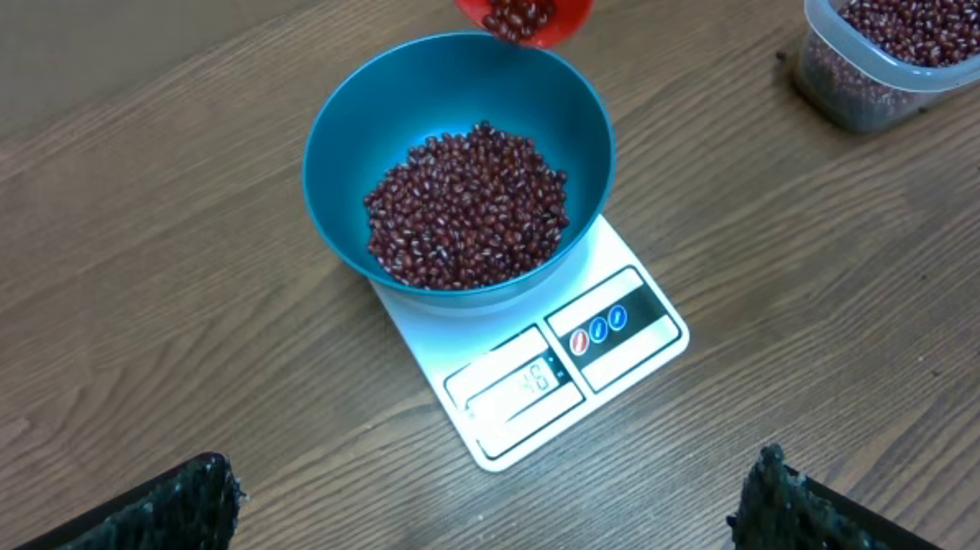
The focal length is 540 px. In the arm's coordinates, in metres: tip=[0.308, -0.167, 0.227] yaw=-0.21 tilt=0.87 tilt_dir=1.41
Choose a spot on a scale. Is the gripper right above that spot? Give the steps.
Scale: at (534, 386)
Going straight down, the gripper lands at: (517, 517)
Error right in the picture ≈ 0.011 m
Error up in the picture ≈ 0.072 m
Picture right, in the arm's axes = (cos(yaw), sin(yaw)) = (cos(-0.21), sin(-0.21)) = (0.978, -0.208)
Picture up, in the arm's axes = (-sin(yaw), cos(yaw)) = (0.208, 0.978)
Move = error right × picture right + error up × picture up = 0.011 × (0.978, -0.208) + 0.072 × (0.208, 0.978) = (0.026, 0.068) m
Goal = tip + move = (0.308, -0.167) + (0.026, 0.068) = (0.334, -0.099) m
Length of the move = √(0.026² + 0.068²) = 0.073 m
Lined up (within 0.02 m)? 0.073 ≥ 0.02, so no
